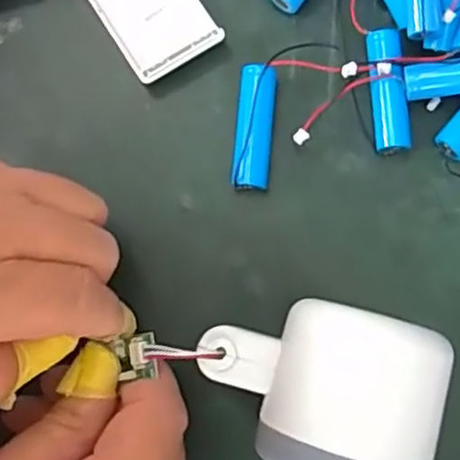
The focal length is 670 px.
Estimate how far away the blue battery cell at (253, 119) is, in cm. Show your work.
Endpoints: (260, 63), (248, 191)
Real size ≈ 5.2 cm
Apparent size = √((260 - 248)² + (191 - 63)²) = 129 px
Depth = focal length × real size / apparent size = 670 × 5.2 / 129 = 27.0 cm
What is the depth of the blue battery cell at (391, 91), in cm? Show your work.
Endpoints: (383, 29), (394, 152)
Real size ≈ 5.1 cm
Apparent size = √((394 - 383)² + (152 - 29)²) = 123 px
Depth = focal length × real size / apparent size = 670 × 5.1 / 123 = 27.8 cm
